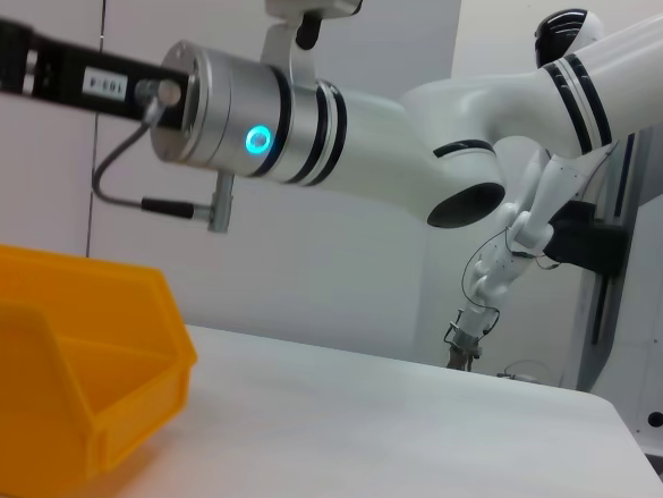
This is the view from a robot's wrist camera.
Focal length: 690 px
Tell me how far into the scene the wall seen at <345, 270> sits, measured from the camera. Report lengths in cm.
Seen from the camera, the wall seen at <345, 270> lies at a depth of 80.2 cm.
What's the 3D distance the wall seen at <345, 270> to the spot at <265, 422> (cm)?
In the real scene, the wall seen at <345, 270> and the spot at <265, 422> are separated by 28.2 cm, point to point.
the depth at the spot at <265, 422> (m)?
Looking through the camera, the spot at <265, 422> is about 0.554 m away.
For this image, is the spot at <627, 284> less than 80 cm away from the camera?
no
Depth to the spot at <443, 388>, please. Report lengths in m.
The distance from the camera to the spot at <443, 388> is 0.690 m.
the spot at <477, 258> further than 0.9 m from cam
yes
